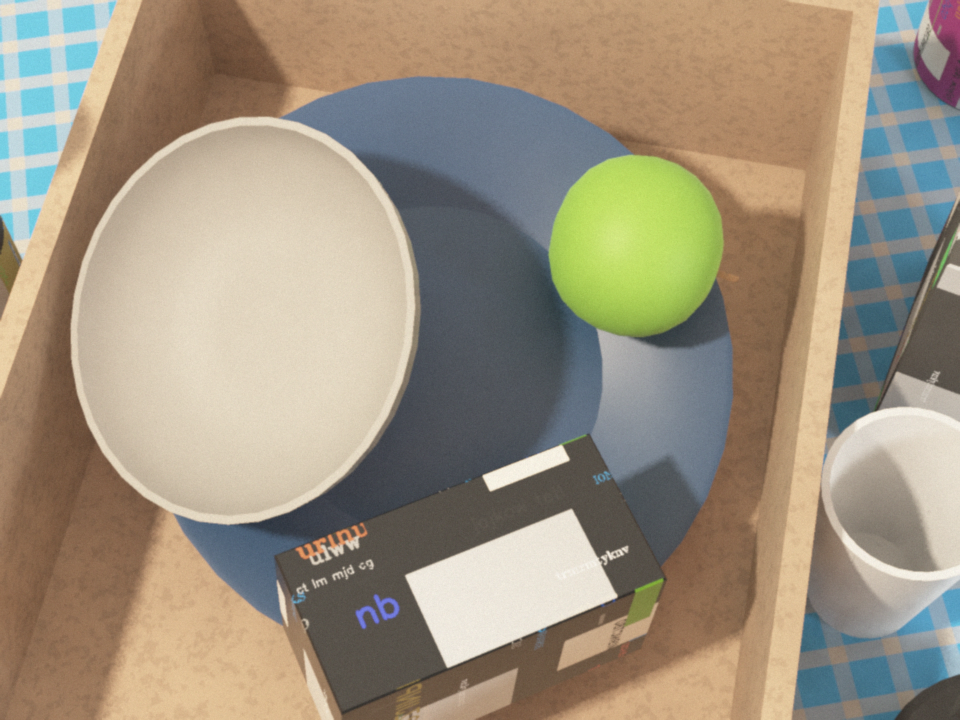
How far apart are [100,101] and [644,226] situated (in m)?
0.219

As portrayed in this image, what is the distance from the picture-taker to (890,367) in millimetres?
747

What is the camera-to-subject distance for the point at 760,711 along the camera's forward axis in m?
0.576

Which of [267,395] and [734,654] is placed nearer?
[267,395]

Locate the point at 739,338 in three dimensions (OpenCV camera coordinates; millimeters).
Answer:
(113, -9, 764)

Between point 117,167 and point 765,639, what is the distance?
319mm

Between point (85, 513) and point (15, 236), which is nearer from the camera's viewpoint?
point (85, 513)

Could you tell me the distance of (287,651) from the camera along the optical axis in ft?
2.302

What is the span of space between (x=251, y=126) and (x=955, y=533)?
0.307 m

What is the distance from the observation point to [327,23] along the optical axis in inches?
30.50

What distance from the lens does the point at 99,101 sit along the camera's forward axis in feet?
2.231

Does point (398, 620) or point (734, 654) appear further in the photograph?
point (734, 654)

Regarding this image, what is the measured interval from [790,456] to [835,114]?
0.496 feet

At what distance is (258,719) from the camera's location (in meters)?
0.689

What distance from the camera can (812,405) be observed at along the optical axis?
620 millimetres

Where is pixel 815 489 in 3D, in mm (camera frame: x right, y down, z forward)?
(116, 45, 606)

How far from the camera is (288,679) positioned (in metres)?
0.697

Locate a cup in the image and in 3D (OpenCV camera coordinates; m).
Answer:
(889, 518), at (0.166, 0.064, 0.707)
